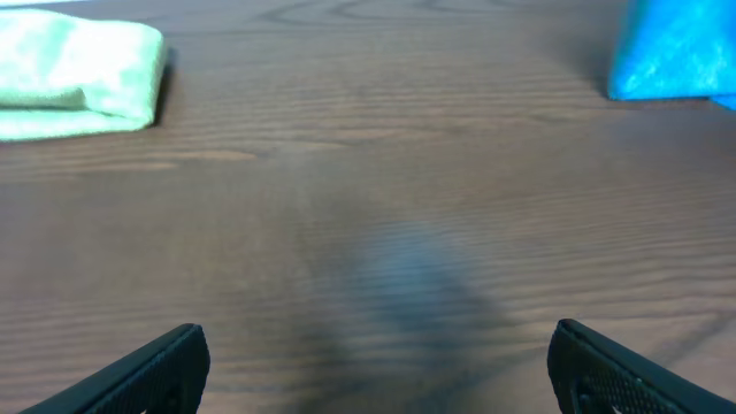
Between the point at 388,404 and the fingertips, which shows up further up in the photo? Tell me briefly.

In the photo, the fingertips appear further up.

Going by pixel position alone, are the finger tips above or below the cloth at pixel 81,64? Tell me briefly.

The finger tips appear below the cloth at pixel 81,64 in the image.

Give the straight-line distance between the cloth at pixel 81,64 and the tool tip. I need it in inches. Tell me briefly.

Approximately 14.6 inches.

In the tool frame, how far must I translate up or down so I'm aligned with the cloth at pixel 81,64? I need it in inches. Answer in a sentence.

You'd move 1.7 inches up.

